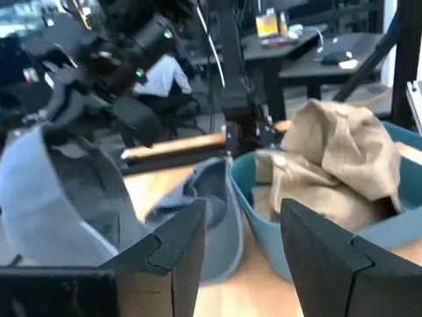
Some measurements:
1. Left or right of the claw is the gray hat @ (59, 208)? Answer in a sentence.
I'd say left.
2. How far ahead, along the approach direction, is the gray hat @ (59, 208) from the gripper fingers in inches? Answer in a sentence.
It's 4.8 in.
